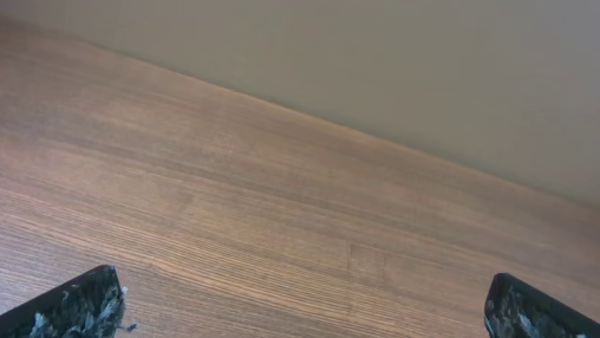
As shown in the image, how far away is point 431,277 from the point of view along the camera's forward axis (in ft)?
1.250

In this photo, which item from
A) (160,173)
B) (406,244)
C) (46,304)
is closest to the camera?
(46,304)

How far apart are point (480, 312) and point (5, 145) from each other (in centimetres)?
46.7

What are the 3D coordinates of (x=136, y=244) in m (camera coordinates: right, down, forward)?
(-0.129, 0.059, 0.307)

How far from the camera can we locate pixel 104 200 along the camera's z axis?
33.4cm

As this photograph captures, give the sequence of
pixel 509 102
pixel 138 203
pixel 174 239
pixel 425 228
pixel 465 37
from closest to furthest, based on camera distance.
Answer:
pixel 174 239
pixel 138 203
pixel 425 228
pixel 465 37
pixel 509 102

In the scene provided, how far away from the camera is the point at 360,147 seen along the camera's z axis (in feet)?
1.904

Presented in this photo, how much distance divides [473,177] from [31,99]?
0.616 metres

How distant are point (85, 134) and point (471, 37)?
0.524 metres

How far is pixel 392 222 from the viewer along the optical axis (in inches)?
17.29

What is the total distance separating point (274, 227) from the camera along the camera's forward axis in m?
0.373

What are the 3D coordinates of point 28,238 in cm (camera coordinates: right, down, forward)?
(-19.7, 5.0, 28.2)

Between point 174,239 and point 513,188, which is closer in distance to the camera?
point 174,239

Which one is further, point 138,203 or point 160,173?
point 160,173

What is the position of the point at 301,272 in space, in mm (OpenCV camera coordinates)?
(2, 89, 335)

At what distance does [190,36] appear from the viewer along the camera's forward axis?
23.07 inches

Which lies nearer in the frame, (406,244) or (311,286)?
(311,286)

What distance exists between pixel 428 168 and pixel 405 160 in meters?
0.038

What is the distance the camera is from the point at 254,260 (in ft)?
1.080

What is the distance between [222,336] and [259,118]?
0.346m

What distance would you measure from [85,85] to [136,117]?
9.3cm

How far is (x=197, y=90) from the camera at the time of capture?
574 millimetres

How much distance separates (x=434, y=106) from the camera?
60.7cm
